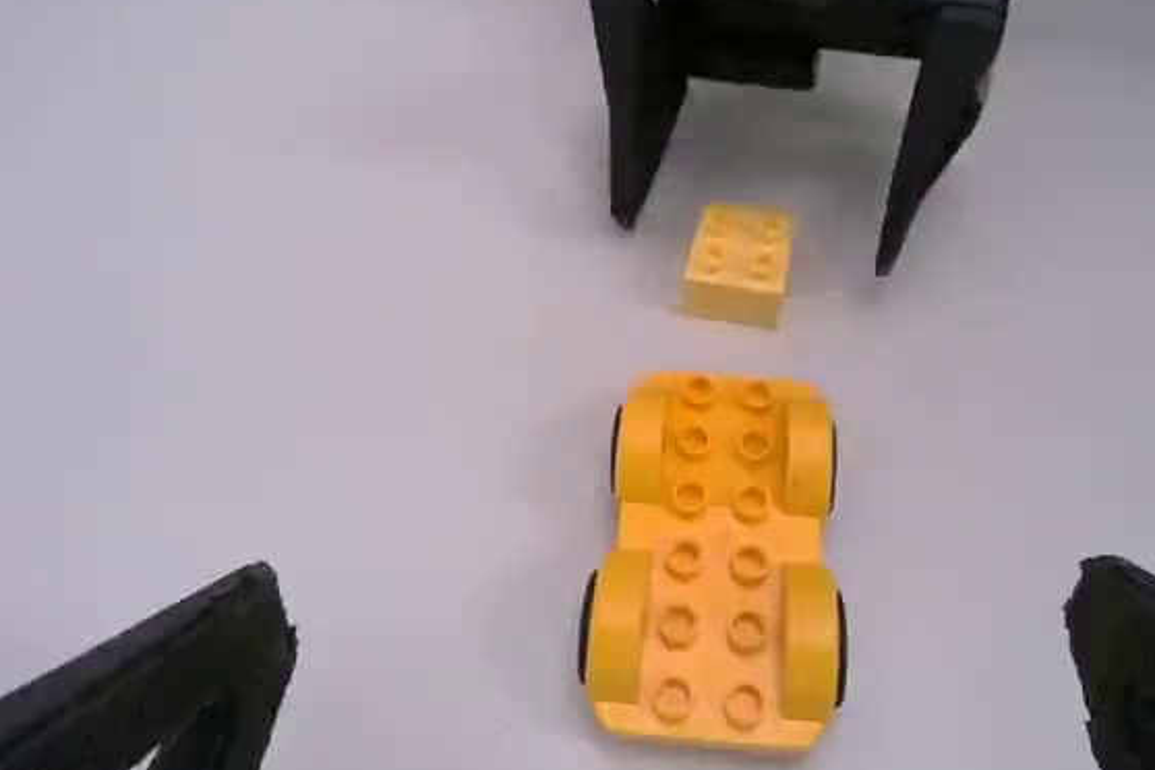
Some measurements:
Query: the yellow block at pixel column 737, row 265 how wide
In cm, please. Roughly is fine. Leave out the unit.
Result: 3
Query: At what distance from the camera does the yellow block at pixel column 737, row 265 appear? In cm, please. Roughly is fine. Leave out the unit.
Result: 26
